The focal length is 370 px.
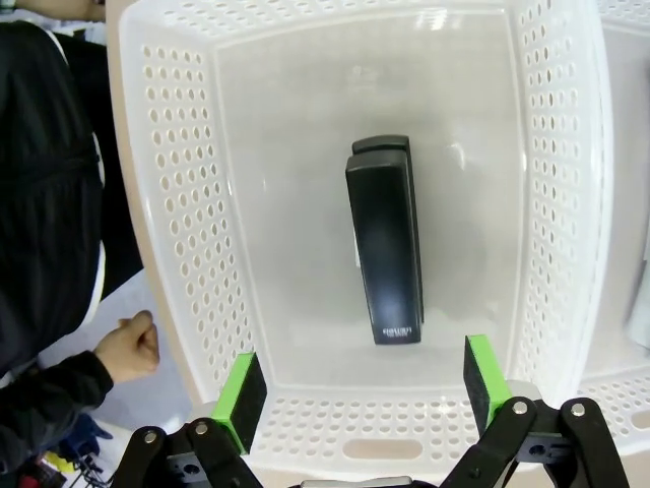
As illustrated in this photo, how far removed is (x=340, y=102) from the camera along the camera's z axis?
0.665 ft

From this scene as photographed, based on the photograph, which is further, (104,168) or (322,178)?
(104,168)

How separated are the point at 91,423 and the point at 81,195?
2.53 metres

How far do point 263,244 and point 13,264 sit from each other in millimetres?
228

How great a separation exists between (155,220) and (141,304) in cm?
154.7

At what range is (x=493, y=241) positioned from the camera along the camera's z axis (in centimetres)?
21.2

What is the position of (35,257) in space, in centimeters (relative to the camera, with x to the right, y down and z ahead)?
(-26.1, 0.7, 25.8)

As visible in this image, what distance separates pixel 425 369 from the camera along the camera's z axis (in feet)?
0.83

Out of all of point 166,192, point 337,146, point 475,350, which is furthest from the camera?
point 337,146

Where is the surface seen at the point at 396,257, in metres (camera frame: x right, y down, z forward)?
(0.035, 0.004, 0.180)

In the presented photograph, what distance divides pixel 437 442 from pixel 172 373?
1.69 meters

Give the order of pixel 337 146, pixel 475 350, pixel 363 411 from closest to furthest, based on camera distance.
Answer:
pixel 475 350, pixel 337 146, pixel 363 411

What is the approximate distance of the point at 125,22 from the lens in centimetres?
13.6

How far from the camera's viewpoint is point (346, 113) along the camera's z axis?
0.20m

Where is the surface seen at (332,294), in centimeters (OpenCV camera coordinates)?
(0.5, 3.0, 24.5)

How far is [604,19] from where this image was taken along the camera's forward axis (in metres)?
0.14

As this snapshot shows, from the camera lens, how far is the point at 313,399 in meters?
0.27

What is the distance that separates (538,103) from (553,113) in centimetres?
1.8

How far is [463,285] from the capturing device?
0.23 metres

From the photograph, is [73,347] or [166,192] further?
[73,347]

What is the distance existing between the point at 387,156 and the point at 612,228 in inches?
6.50

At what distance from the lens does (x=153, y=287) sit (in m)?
0.28

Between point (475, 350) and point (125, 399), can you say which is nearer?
point (475, 350)
